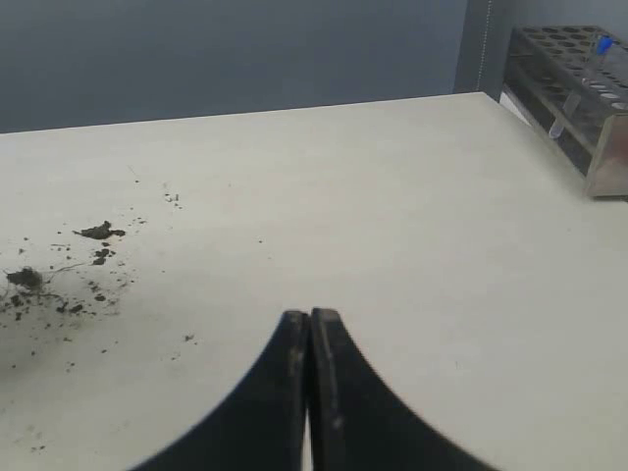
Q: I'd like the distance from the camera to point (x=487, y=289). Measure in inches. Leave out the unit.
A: 14.9
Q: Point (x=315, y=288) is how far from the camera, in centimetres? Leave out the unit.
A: 38.4
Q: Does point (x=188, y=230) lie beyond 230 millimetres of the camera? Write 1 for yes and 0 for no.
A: 1
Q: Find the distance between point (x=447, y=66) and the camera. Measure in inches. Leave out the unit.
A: 39.7
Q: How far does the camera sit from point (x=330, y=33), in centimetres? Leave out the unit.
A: 90.3
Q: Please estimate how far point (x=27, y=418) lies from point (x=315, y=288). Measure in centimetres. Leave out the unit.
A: 20.7
